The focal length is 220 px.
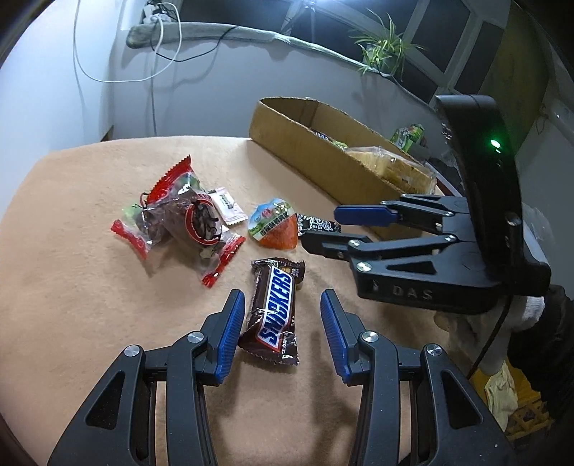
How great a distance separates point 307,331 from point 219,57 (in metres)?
0.679

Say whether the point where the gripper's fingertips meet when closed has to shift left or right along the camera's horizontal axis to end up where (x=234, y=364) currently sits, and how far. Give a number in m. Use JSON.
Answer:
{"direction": "left", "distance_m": 0.029}

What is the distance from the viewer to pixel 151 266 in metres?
0.140

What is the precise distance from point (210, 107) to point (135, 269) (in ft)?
2.023

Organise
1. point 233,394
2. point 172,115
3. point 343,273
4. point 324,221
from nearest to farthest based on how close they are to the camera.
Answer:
point 233,394 → point 343,273 → point 324,221 → point 172,115

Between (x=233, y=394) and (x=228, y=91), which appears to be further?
(x=228, y=91)

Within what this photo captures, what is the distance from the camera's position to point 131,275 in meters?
0.129

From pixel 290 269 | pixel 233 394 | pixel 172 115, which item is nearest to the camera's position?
pixel 233 394

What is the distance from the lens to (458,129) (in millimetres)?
62

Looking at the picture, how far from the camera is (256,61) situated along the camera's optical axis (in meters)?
0.485

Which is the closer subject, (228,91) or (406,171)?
(406,171)

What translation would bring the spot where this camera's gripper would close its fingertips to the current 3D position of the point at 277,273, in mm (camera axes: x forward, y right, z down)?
(20, -4, -11)

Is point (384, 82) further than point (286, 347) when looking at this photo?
Yes

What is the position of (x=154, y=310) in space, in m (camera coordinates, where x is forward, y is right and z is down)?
(0.121, -0.084, 0.047)

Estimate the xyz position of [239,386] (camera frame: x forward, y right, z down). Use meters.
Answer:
(0.108, -0.026, 0.088)

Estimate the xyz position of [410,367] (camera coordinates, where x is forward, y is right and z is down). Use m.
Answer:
(0.062, 0.048, 0.049)

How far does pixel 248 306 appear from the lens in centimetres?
14.5

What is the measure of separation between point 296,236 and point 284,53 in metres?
0.623

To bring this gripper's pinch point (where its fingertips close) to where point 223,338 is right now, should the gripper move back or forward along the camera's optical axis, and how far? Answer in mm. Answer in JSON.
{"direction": "back", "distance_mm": 51}

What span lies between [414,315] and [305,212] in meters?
0.156

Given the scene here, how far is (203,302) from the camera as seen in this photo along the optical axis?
13.7 centimetres

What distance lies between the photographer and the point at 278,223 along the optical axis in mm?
182

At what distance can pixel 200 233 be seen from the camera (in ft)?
0.452

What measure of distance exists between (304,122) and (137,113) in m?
0.526

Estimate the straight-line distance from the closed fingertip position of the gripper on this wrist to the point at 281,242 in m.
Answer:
0.061

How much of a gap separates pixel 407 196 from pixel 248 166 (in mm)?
178

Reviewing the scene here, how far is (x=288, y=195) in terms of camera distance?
9.31 inches
